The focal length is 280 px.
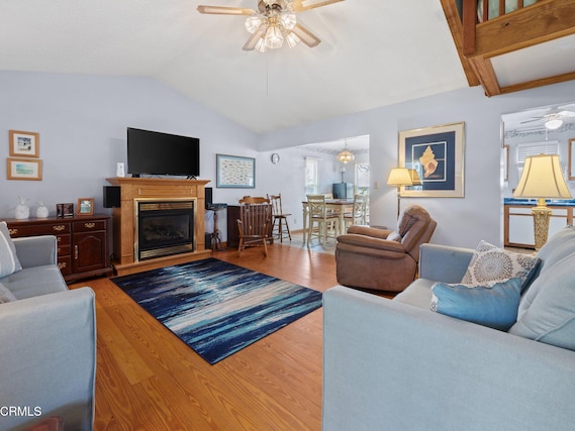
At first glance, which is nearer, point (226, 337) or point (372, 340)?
point (372, 340)

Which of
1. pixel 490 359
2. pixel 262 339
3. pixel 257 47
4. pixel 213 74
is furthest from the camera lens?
pixel 213 74

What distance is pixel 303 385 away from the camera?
5.03 feet

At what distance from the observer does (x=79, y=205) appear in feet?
11.4

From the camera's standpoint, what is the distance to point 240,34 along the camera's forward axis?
315 centimetres

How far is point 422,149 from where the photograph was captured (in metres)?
3.87

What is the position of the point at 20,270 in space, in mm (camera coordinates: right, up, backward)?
(-2017, -412, -1980)

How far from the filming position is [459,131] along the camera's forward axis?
359cm

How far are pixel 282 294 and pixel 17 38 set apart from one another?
3.51m

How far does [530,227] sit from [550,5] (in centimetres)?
391

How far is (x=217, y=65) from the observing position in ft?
12.2

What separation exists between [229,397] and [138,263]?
111 inches

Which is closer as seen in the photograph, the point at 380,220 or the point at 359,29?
the point at 359,29

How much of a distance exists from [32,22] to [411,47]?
3.58m

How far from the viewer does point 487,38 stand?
232cm

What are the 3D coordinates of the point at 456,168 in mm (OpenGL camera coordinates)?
(2150, 608, -3648)

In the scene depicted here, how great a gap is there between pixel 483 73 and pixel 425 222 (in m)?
1.57

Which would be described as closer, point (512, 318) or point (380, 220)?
point (512, 318)

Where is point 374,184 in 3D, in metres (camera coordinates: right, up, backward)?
(1.32, 0.48, -4.31)

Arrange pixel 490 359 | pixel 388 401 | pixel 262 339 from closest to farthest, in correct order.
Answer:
1. pixel 490 359
2. pixel 388 401
3. pixel 262 339

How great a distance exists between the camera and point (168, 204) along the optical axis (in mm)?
3969

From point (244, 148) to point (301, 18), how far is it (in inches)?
118

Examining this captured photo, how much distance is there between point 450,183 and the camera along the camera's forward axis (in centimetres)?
370
